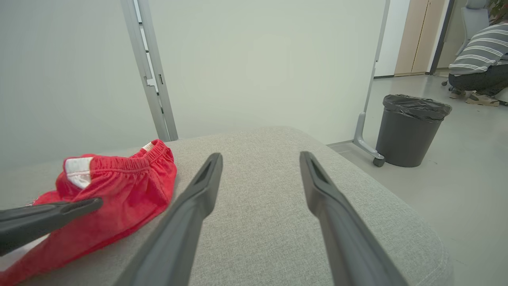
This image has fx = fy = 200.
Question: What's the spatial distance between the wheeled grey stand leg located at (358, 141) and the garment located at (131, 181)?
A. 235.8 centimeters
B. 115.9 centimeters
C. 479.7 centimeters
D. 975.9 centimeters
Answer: B

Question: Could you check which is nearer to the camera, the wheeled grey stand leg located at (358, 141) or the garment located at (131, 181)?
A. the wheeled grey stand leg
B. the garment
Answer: B

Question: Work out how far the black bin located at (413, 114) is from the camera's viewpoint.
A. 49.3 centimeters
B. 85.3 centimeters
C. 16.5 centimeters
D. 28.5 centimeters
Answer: B

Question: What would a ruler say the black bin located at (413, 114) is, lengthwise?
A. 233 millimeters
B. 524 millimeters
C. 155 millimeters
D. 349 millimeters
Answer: D

